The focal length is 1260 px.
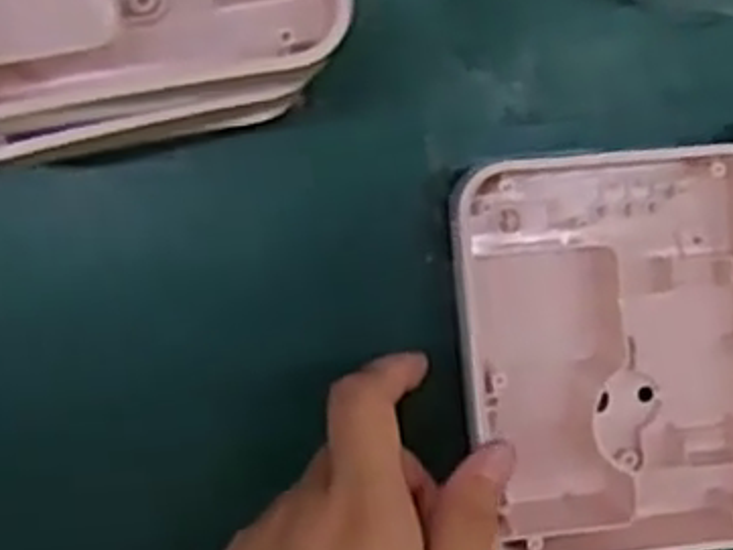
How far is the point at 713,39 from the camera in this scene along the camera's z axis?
0.41m

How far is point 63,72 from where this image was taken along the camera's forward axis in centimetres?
30.3

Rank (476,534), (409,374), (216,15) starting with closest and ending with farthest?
(216,15) → (476,534) → (409,374)

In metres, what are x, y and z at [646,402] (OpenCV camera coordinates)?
(0.094, 0.043, 0.417)

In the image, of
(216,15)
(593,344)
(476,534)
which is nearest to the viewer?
(216,15)

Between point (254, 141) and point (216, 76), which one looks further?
point (254, 141)

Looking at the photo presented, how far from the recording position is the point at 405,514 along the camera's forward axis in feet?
1.12

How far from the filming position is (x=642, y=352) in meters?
0.42

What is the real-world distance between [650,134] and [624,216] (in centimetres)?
3.0

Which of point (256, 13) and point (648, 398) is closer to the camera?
point (256, 13)

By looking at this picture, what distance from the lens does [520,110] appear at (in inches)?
16.39

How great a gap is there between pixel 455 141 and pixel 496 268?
0.04 m

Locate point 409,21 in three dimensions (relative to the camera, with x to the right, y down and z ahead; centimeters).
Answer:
(1.4, -8.2, 40.6)

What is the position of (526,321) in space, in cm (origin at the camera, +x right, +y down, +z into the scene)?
(5.3, 1.6, 41.6)

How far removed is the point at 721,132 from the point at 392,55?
0.12 metres

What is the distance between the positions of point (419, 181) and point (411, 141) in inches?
0.56

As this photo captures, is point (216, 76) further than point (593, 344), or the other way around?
point (593, 344)

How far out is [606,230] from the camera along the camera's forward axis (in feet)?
1.36

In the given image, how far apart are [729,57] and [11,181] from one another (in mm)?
241

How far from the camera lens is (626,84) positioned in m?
0.42

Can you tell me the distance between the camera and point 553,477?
0.42 m

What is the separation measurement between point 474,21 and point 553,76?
3.2 centimetres

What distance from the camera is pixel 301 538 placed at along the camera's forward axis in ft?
1.11
